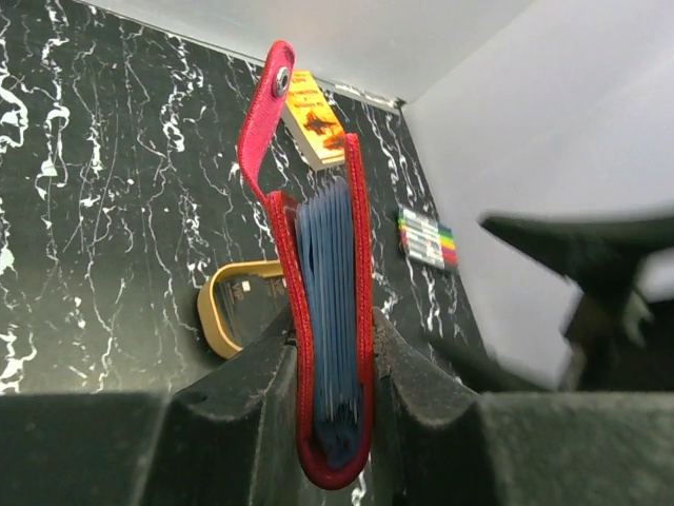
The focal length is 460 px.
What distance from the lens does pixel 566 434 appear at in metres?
0.031

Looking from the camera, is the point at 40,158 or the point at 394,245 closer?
the point at 40,158

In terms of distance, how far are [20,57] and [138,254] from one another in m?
0.250

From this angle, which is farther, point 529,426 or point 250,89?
point 250,89

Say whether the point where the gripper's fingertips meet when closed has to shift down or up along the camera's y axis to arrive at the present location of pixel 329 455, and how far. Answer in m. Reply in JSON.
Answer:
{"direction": "down", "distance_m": 0.027}

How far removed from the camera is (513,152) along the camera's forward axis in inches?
33.22

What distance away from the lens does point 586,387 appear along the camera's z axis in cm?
24.0

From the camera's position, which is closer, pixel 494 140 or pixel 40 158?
pixel 40 158

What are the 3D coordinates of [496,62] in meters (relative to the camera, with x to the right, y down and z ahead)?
(0.310, -0.369, 0.878)

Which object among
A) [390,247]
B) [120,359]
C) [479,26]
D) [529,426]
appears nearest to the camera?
[529,426]

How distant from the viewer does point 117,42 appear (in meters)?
0.584

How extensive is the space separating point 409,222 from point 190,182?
1.319 feet

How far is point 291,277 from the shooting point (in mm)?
107

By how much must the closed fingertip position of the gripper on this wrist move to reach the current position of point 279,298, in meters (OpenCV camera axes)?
(-0.072, 0.038, 0.424)

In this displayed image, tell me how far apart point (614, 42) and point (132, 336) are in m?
0.821

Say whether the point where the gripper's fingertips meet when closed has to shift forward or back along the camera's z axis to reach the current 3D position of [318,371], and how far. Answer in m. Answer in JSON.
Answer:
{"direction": "back", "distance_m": 0.044}

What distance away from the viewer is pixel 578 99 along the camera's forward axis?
0.759 metres

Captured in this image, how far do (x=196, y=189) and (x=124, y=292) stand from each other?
166 millimetres

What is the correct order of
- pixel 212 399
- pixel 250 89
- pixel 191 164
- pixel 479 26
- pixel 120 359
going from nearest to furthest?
pixel 212 399 < pixel 120 359 < pixel 191 164 < pixel 250 89 < pixel 479 26

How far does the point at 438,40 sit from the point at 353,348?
893mm

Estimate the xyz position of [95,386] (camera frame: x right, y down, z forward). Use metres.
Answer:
(-0.218, 0.120, 0.410)

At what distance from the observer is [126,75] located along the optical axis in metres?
0.573

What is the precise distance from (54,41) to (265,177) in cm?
29.3

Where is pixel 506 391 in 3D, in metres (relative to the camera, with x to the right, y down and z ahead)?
(0.081, 0.067, 0.216)

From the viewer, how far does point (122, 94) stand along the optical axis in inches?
21.96

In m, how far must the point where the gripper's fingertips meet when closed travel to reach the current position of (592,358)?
0.175

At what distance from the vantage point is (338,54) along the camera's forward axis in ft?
2.721
